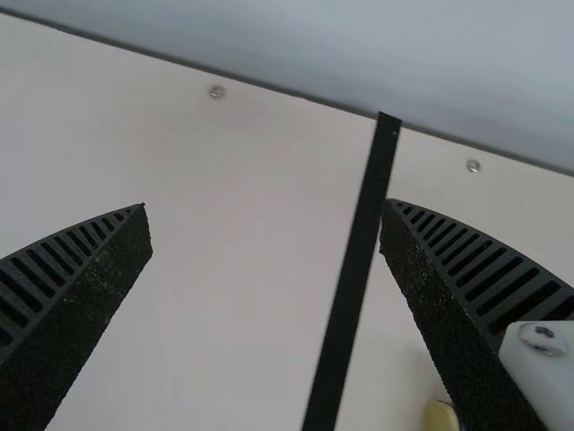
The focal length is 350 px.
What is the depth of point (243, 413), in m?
0.264
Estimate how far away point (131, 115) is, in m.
0.325
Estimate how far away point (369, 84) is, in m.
0.352
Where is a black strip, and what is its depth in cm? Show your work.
Position in the image: (326, 395)
Edge pixels: (341, 271), (367, 278)
Apparent size = sqrt((367 - 341)^2 + (278 - 271)^2) = 27 px
True size ≈ 2.3 cm
Distance from the camera = focal length * true size / apparent size = 350 * 2.3 / 27 = 29.8 cm
